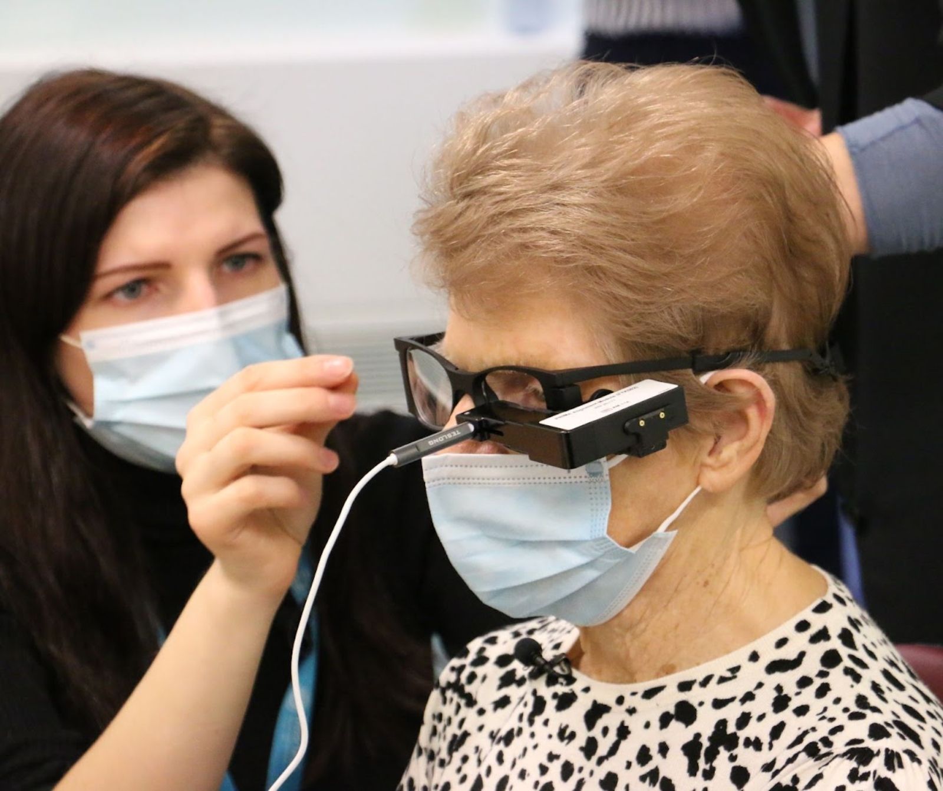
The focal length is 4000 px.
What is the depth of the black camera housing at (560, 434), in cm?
191.2
